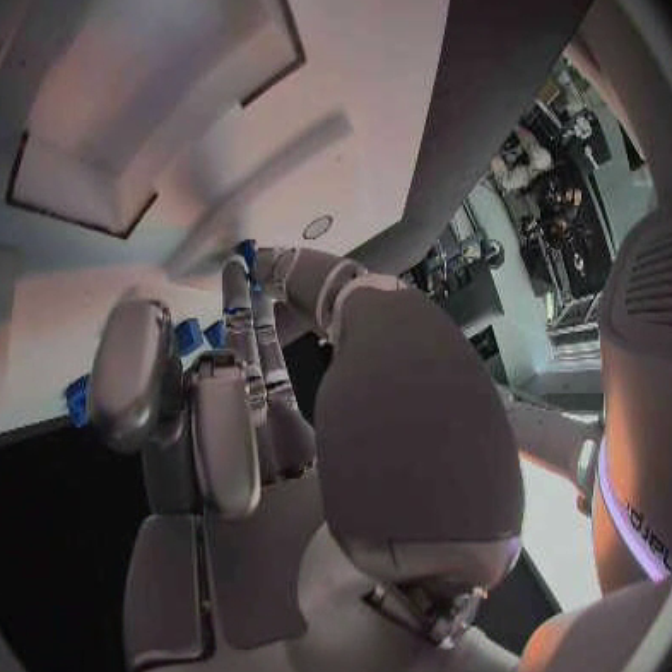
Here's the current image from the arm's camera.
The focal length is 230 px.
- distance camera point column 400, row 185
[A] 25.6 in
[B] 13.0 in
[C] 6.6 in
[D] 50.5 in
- C
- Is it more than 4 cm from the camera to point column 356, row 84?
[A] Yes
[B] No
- A
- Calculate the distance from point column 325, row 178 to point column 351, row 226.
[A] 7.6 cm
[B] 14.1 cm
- A
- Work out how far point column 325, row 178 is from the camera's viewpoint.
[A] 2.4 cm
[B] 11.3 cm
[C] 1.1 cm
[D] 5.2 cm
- B
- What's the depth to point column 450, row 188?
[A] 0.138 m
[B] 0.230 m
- B
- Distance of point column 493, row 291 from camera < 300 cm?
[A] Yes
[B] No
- A
